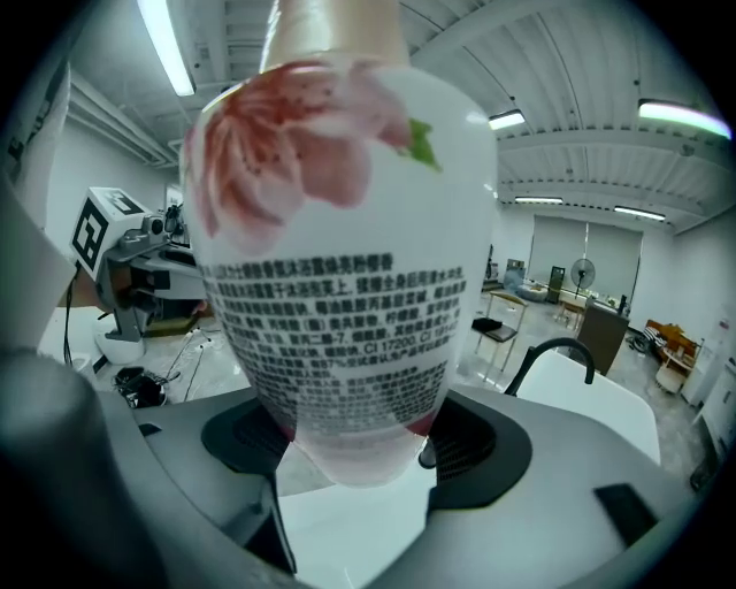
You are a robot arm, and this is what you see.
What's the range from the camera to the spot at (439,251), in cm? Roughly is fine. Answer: about 7 cm
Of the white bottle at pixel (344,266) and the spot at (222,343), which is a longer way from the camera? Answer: the spot at (222,343)
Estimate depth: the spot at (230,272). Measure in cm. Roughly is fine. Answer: about 7 cm
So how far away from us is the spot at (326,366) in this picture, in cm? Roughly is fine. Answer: about 7 cm
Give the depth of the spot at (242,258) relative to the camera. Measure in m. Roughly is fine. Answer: about 0.06 m
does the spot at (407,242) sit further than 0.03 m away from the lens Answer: yes
